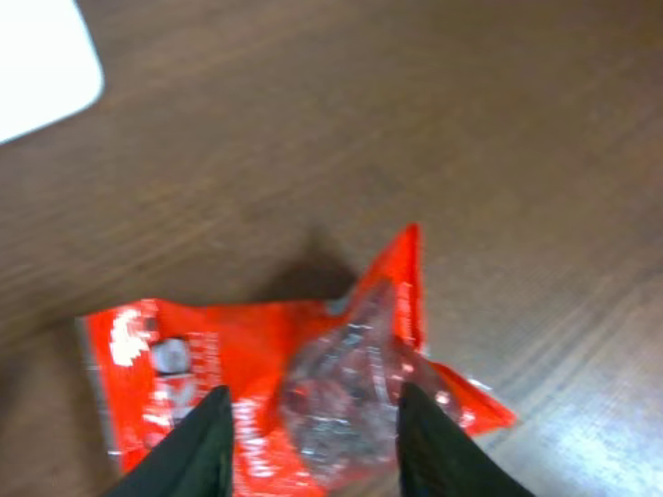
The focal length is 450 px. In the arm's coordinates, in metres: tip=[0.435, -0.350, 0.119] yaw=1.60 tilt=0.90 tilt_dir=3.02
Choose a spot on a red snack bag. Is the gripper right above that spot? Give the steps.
Red snack bag: at (312, 359)
Going straight down, the gripper lands at: (275, 426)
Offset right in the picture ≈ 0.013 m
Offset up in the picture ≈ 0.025 m
Picture right, in the arm's axes = (cos(yaw), sin(yaw)) = (cos(1.60), sin(1.60)) = (-0.029, 1.000)
Picture up, in the arm's axes = (-sin(yaw), cos(yaw)) = (-1.000, -0.029)
Move = offset right × picture right + offset up × picture up = 0.013 × (-0.029, 1.000) + 0.025 × (-1.000, -0.029) = (-0.025, 0.012) m
Target = tip + move = (0.435, -0.350) + (-0.025, 0.012) = (0.410, -0.338) m
Length of the move = √((-0.025)² + 0.012²) = 0.028 m
Lined up (within 0.02 m)? 0.028 ≥ 0.02, so no
